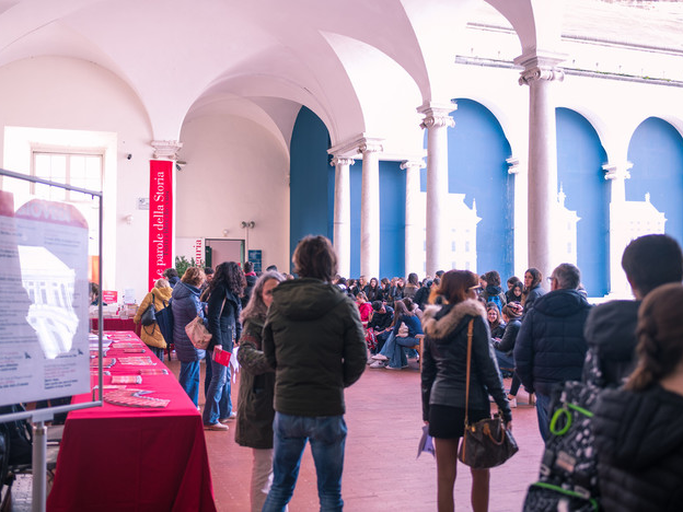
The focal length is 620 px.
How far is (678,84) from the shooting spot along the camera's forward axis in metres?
18.0

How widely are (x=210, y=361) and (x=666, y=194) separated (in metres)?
17.2

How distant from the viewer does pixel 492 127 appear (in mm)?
17133

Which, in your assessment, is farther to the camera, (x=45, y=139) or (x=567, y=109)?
(x=567, y=109)

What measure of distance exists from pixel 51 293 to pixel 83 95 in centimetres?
1322

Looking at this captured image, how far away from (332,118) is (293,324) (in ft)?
46.5

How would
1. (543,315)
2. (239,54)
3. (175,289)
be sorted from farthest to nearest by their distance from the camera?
1. (239,54)
2. (175,289)
3. (543,315)

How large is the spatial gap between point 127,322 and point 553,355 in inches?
336

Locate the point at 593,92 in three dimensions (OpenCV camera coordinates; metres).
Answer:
(6.96, -4.52, 17.24)

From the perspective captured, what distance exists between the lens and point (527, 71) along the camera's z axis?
363 inches

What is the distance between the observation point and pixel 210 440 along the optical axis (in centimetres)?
538

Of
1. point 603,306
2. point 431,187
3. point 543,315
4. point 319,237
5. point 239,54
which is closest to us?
point 603,306

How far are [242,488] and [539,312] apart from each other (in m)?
2.25

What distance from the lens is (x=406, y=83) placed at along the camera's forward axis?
15298 millimetres

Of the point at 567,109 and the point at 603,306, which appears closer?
the point at 603,306

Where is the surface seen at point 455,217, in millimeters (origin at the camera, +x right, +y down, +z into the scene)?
(3107, -1057, 16886)

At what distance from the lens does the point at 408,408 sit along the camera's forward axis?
6897 millimetres

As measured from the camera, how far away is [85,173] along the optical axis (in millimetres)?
15365

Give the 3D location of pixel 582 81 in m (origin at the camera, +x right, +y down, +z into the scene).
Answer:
(6.55, -4.74, 16.96)

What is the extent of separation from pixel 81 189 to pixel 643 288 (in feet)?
7.04

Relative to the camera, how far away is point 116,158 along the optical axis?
46.8 feet

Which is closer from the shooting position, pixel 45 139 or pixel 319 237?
pixel 319 237

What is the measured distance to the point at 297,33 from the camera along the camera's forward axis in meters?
13.5
